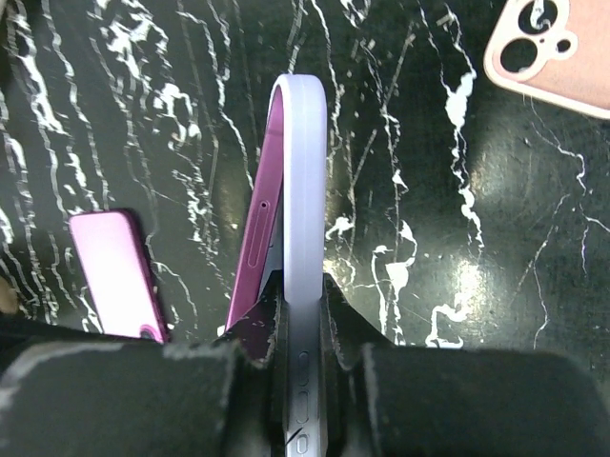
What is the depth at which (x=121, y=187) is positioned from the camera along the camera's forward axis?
304 millimetres

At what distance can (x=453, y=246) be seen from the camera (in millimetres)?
225

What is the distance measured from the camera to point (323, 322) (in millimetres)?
96

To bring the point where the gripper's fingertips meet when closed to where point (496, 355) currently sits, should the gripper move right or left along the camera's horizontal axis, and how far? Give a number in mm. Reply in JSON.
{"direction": "right", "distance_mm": 19}

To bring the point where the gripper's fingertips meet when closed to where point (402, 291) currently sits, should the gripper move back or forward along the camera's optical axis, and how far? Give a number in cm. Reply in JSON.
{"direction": "forward", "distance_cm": 9.6}

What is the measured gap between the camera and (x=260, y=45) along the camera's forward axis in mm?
229

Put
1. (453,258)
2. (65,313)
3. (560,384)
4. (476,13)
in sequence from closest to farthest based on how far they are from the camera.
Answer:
(560,384), (476,13), (453,258), (65,313)

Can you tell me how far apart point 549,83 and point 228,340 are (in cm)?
19.5

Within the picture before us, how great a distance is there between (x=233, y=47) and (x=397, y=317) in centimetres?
20.7

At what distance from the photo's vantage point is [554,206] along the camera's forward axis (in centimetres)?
20.0

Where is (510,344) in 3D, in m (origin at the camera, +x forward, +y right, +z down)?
(0.231, 0.126, 0.070)

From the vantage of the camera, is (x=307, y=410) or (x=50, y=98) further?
(x=50, y=98)

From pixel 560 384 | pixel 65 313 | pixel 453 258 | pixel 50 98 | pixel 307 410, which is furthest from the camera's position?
pixel 65 313

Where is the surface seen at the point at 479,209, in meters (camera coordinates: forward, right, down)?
(0.214, 0.098, -0.013)

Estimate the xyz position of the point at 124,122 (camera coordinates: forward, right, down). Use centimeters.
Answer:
(28.3, -14.1, -8.4)

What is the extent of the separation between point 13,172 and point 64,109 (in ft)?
0.325

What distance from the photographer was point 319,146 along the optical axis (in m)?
0.101

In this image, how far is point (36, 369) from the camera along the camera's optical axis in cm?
3.2

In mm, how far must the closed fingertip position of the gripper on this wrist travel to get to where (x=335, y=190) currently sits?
104

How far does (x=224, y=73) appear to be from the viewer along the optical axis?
0.798 ft

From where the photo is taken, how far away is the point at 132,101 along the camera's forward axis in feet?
0.902

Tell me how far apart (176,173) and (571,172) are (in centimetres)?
25.3

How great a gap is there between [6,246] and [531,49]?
48.1cm

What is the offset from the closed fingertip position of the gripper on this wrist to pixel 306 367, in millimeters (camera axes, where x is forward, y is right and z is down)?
(-39, 1, 21)

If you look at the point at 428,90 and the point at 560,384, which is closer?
the point at 560,384

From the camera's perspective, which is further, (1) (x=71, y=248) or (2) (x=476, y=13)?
(1) (x=71, y=248)

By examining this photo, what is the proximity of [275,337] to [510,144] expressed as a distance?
17.7 centimetres
